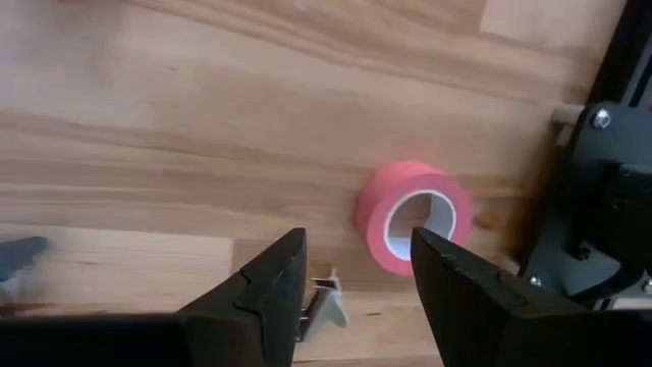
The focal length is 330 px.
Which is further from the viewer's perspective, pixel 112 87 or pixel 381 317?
pixel 381 317

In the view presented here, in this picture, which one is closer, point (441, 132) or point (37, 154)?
point (37, 154)

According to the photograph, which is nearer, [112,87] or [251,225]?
[112,87]

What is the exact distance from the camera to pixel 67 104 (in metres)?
0.14

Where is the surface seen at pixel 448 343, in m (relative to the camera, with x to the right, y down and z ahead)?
(0.029, 0.039, 0.081)

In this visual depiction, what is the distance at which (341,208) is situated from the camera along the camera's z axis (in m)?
0.19

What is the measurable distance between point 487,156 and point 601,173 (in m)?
0.07

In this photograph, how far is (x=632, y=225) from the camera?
0.548ft

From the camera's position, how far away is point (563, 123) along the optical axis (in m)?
0.21

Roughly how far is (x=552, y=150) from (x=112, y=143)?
10.18 inches

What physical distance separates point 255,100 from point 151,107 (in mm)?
47

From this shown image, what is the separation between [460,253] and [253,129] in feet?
0.39

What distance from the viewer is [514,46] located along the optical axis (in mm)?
187

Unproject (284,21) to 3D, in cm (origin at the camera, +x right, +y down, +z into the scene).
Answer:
(-2.2, -7.6, 15.4)

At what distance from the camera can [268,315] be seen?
0.06 m

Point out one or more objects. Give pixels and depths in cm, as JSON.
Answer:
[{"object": "pink tape roll", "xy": [414, 218], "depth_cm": 20.8}]

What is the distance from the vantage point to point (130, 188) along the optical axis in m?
0.16

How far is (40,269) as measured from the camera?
16.2 centimetres
